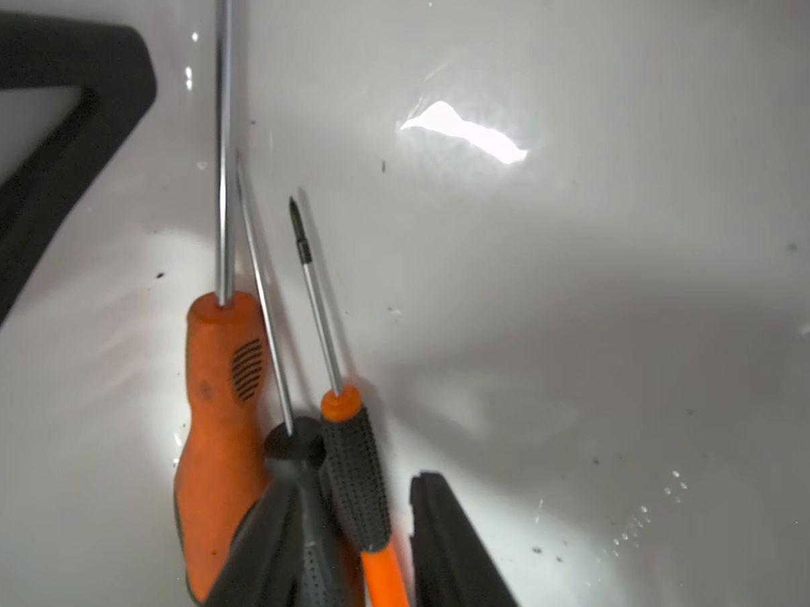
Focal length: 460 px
wrist-cam fingertip alignment to the small screwdriver at pixel (367, 511) ... right by 0.1in; down by 1.1in
end effector approach distance the small screwdriver at pixel (367, 511) ... 0.7in
